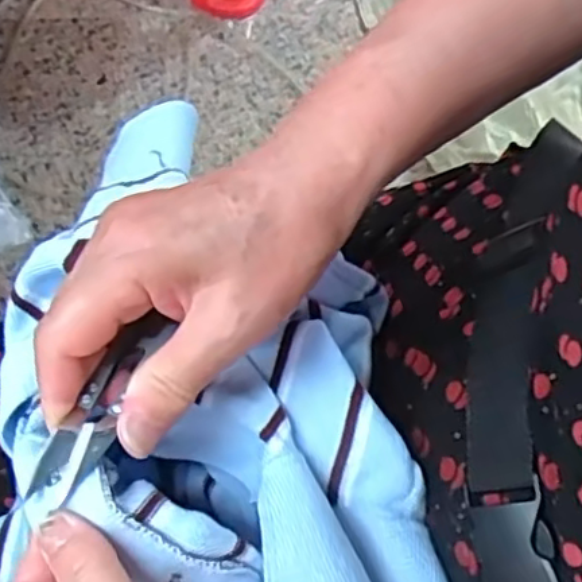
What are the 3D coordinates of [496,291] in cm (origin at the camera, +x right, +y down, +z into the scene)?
(7.9, 0.1, 31.3)

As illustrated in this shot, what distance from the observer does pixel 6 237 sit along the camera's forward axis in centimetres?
95.7

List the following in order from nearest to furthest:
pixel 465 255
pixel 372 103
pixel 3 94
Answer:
pixel 372 103, pixel 465 255, pixel 3 94

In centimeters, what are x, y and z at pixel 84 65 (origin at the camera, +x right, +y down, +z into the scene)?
(-31.1, -33.8, 119.5)

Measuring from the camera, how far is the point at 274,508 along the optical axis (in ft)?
0.879

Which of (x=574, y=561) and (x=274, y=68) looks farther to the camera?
(x=274, y=68)

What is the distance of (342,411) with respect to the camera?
290mm

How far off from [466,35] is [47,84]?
100.9 centimetres

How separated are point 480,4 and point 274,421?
0.165 m

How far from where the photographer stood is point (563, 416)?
23.5cm

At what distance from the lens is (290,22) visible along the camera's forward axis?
125.0cm

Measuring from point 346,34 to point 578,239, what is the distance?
3.577ft

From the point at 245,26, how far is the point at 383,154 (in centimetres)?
103.8

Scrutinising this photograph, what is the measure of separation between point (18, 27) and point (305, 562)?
1.144m

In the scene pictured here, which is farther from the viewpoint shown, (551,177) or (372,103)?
(551,177)

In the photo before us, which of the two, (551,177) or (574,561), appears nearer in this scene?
(574,561)

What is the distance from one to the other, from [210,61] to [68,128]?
9.39 inches

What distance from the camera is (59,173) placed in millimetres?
1120

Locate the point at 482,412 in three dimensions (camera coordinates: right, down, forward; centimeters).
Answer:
(6.9, 4.4, 29.1)

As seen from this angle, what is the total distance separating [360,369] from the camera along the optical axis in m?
0.333

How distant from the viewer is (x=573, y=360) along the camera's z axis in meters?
0.232

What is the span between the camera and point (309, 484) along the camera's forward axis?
27.6 cm

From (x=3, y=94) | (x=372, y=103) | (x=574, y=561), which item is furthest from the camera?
(x=3, y=94)
